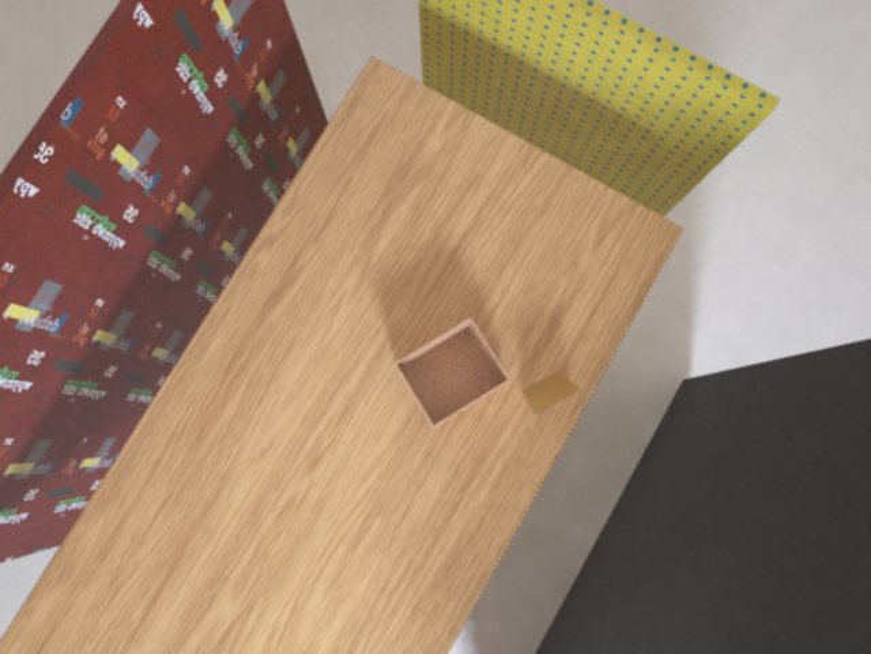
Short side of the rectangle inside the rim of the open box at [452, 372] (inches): 3.8 inches
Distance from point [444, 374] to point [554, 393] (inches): 6.2 inches
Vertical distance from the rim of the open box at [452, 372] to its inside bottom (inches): 2.2 inches
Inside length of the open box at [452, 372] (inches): 4.6 inches
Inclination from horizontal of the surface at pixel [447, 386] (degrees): 0 deg
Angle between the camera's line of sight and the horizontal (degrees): 82 deg
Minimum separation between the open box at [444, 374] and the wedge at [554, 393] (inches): 0.9 inches
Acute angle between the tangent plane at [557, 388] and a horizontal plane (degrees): 62 deg
